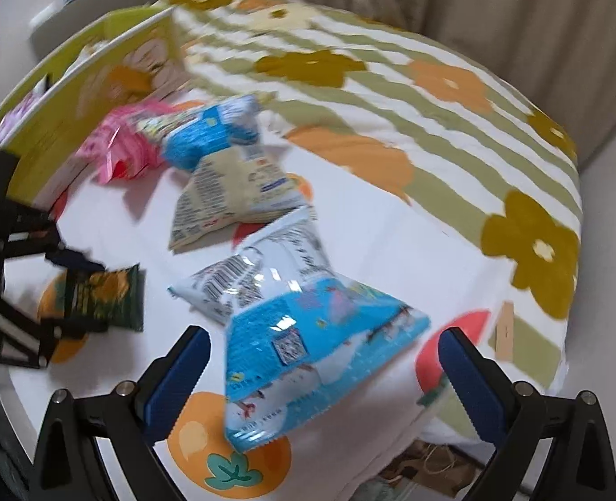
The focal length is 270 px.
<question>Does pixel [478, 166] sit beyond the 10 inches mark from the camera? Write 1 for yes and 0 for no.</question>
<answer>1</answer>
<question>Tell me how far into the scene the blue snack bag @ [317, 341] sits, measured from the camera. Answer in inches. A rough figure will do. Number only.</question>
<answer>4</answer>
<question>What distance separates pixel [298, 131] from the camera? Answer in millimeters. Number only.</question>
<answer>498</answer>
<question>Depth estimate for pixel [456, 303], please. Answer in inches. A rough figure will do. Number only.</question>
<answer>7</answer>
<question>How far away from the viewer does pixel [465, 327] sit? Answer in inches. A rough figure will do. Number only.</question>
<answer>6</answer>
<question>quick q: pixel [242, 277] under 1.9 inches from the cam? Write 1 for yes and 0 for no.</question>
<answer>0</answer>
